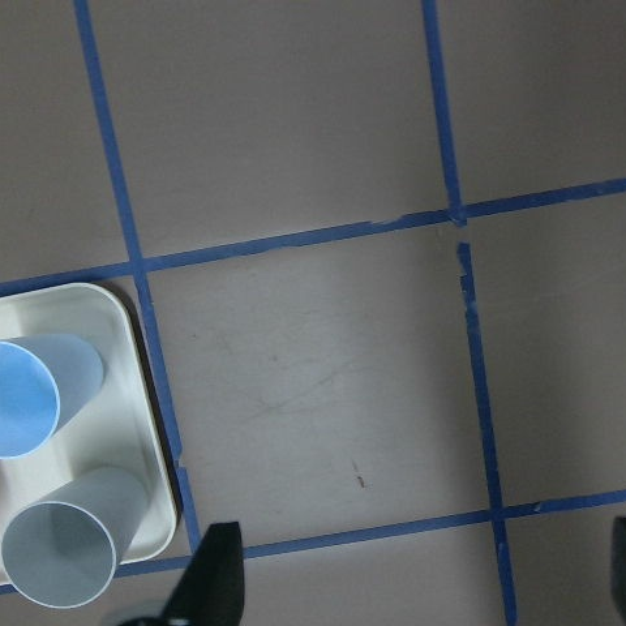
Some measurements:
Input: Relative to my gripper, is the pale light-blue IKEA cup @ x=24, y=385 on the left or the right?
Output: left
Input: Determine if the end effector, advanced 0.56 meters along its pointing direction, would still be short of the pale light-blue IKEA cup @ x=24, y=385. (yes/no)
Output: no
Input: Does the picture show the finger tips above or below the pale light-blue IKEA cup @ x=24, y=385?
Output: below
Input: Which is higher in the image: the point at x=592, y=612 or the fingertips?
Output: the fingertips
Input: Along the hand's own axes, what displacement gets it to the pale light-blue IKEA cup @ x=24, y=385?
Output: left: 0.277 meters, down: 0.027 meters and forward: 0.286 meters
